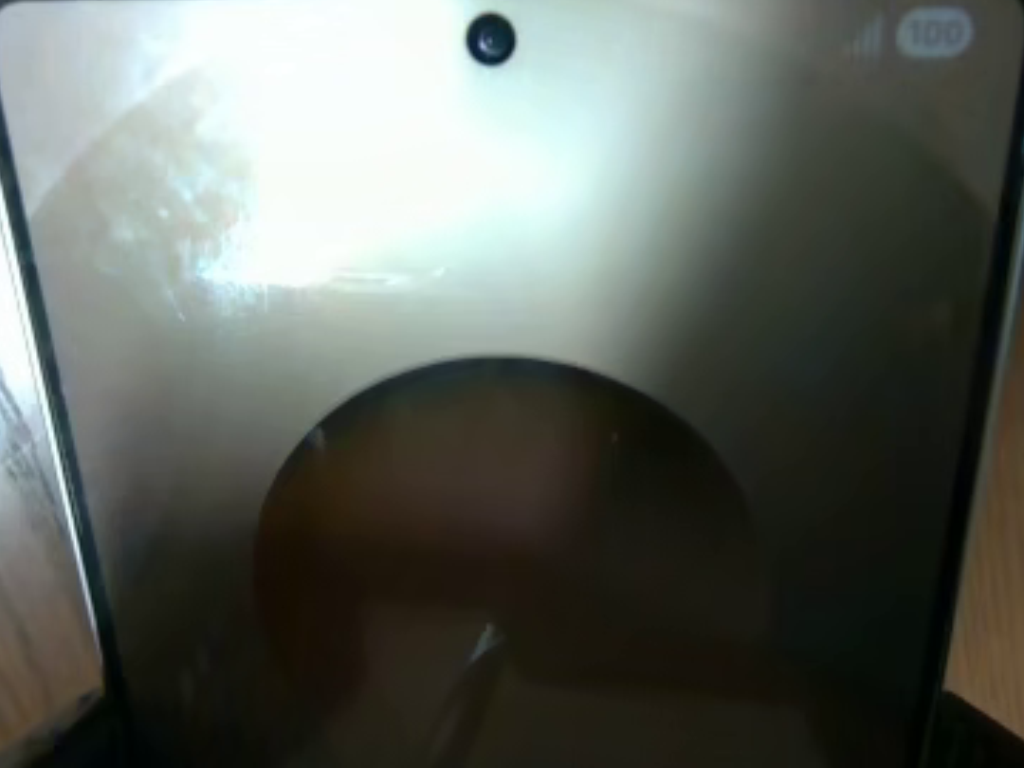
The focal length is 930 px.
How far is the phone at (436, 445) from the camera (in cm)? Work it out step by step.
Real size ~ 7.9 cm
Opposite edges: (55, 445), (979, 445)
Apparent size = 979 - 55 = 924 px
Depth = focal length * real size / apparent size = 930 * 7.9 / 924 = 8.0 cm
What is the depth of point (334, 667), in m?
0.086
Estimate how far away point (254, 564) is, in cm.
8.3
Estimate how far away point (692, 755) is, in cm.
8.7
